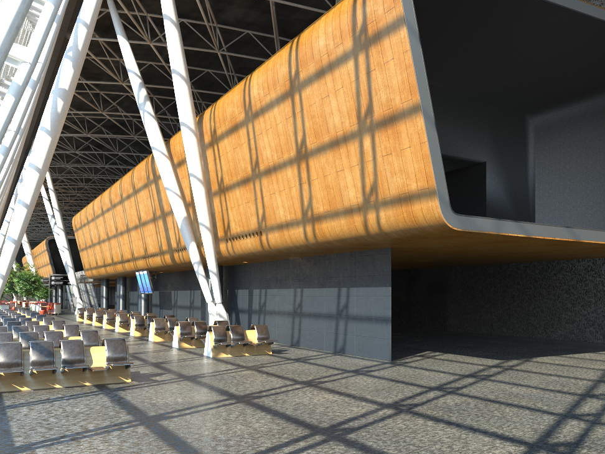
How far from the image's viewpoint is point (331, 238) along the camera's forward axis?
46.1ft

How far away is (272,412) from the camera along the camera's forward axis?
7982 mm

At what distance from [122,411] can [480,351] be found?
12.2 m

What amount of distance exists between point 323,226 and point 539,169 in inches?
451

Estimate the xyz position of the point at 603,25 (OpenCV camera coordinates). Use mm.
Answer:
(7517, -5000, 14313)

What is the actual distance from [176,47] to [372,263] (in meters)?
9.61

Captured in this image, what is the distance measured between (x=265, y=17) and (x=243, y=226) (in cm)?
1951

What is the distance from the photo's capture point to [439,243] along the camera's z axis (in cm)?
1357

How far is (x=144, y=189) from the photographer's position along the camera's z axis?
26403 mm

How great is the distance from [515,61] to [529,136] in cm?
592

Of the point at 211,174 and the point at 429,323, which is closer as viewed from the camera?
the point at 211,174

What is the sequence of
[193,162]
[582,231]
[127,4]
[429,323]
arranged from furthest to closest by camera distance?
[127,4] > [429,323] > [193,162] > [582,231]

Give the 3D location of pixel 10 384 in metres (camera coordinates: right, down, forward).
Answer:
(-5.35, 2.87, 9.80)

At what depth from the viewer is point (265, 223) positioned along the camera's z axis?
16774 millimetres

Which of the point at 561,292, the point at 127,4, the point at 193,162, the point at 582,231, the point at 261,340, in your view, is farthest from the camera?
the point at 127,4

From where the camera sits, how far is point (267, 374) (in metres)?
11.9

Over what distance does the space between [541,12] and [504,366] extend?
27.8 feet

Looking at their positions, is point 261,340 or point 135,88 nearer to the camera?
point 261,340

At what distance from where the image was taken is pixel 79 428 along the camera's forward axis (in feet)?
22.9

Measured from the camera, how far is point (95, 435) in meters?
6.66

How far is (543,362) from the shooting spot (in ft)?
46.2

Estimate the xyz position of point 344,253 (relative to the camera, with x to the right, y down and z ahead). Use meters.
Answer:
(1.26, 0.79, 16.48)

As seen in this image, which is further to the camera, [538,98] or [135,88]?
[135,88]
